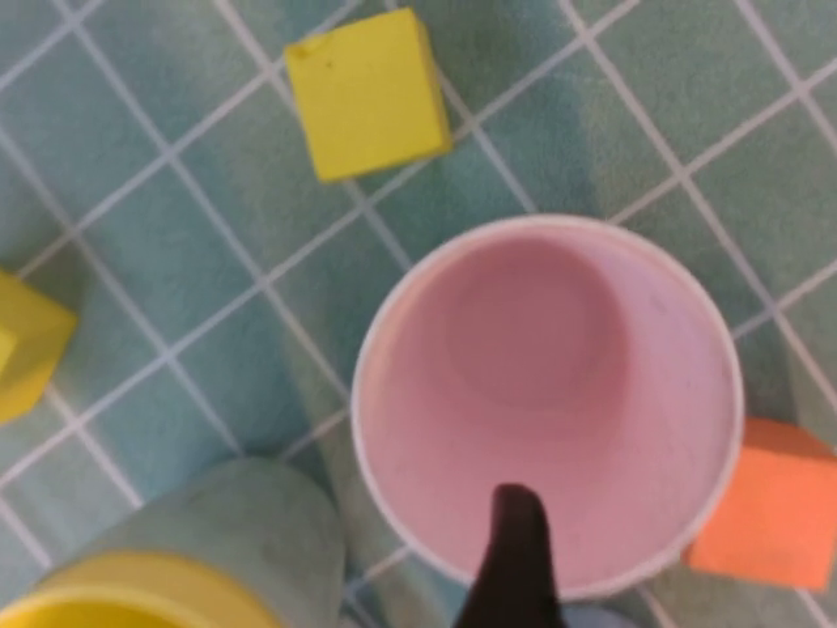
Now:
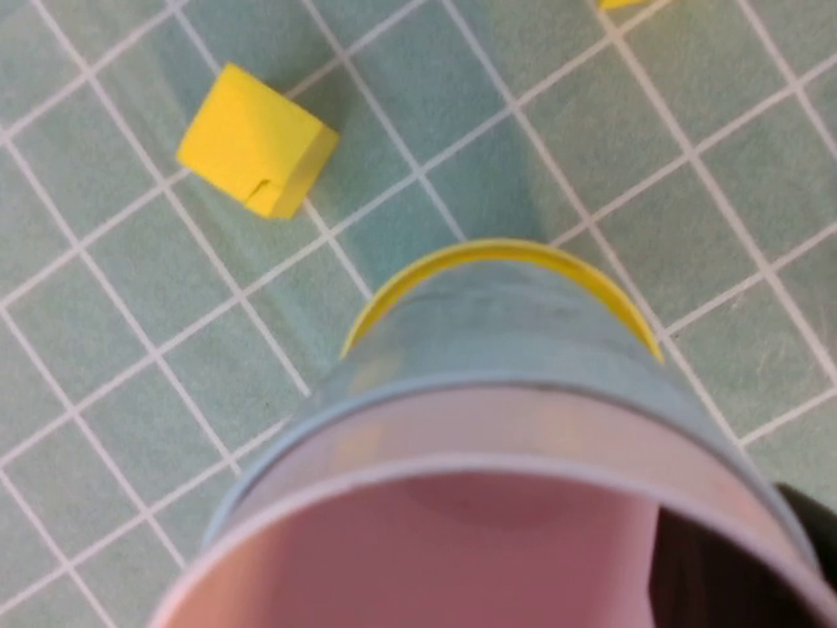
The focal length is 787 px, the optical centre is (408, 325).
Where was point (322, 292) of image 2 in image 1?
[75, 483]
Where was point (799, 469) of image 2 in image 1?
out of view
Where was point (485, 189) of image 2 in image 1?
[241, 371]
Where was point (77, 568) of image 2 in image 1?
out of view
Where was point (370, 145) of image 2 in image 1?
[113, 326]
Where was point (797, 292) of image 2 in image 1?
hidden
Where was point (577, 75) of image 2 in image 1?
[329, 249]
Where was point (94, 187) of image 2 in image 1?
out of view
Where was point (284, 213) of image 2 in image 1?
[12, 411]
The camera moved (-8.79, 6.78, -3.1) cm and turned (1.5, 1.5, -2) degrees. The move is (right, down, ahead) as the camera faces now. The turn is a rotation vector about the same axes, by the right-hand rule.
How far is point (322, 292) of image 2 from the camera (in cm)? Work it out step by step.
Same point in image 1: (75, 483)
Lens distortion: small
With the camera's turn undone = (75, 483) rotated by (-1.5, -1.5, 2) degrees = (43, 494)
Parallax in x = 43 - 322 = -279 px
Pixels from centre = 43 - 408 = -365 px
Depth = (focal length * move right - pixels from centre * move ahead) / parallax = (787 * (-8.79) - (-365) * (-3.1)) / (-279) = (-6917.73 - 1131.5) / (-279) = -8049.23 / (-279) = 28.9 cm
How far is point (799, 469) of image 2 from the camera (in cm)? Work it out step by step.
Same point in image 1: out of view, so can't triangulate
Depth by eye ≈ 28.7 cm
